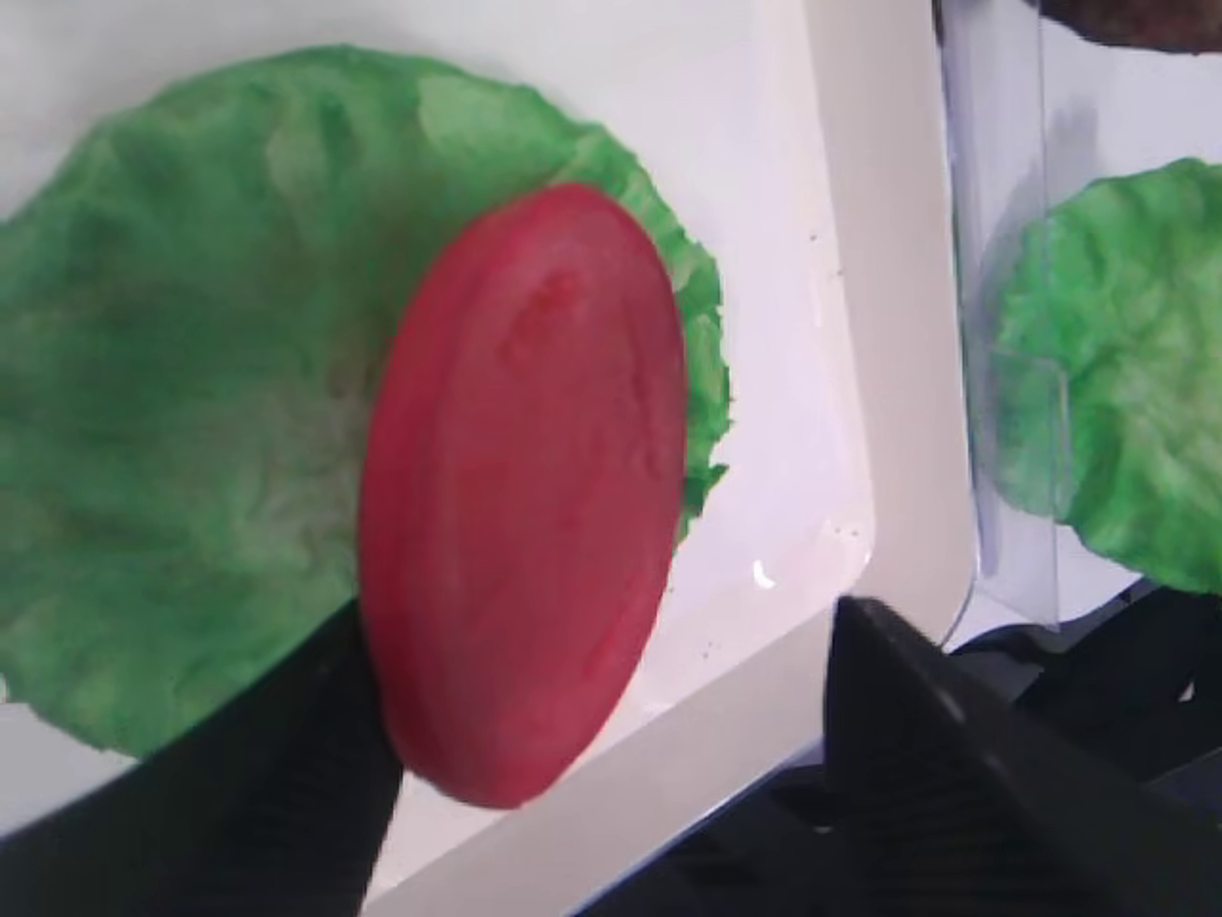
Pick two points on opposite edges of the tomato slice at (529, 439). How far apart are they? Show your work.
Actual size ≈ 7.7 cm
Opposite edges: (474, 802), (569, 185)
Size in the image = sqrt((569 - 474)^2 + (802 - 185)^2) = 624 px
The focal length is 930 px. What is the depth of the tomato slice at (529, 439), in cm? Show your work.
Distance from the camera = focal length * actual size / size in the image = 930 * 7.7 / 624 = 11.5 cm
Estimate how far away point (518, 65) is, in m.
0.155
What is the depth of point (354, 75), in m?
0.124
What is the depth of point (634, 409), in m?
0.134
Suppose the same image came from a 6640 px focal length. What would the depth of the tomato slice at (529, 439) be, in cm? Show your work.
Distance from the camera = focal length * actual size / size in the image = 6640 * 7.7 / 624 = 81.9 cm
